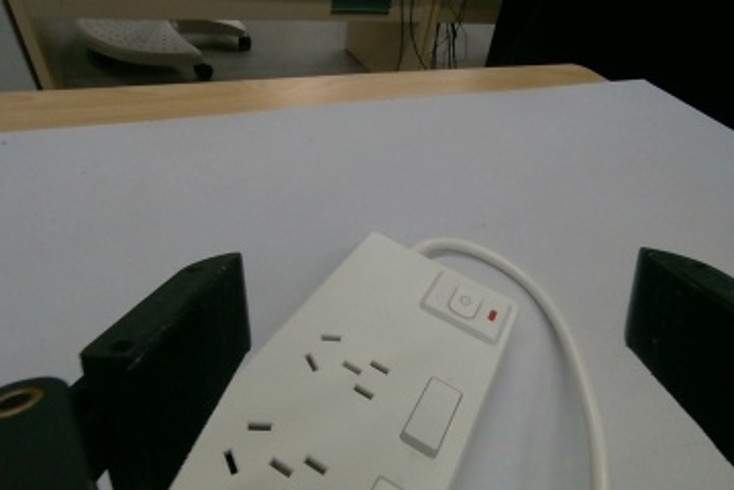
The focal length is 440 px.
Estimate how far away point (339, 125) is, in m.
0.36
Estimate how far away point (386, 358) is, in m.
0.18
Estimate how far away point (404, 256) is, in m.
0.23
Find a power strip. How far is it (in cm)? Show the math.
Position in the image: (347, 411)
Endpoints: (259, 352), (462, 453)
Apparent size = √((462 − 259)² + (453 − 352)²) = 227 px
True size ≈ 8.4 cm
Distance from the camera = focal length × true size / apparent size = 440 × 8.4 / 227 = 16.3 cm
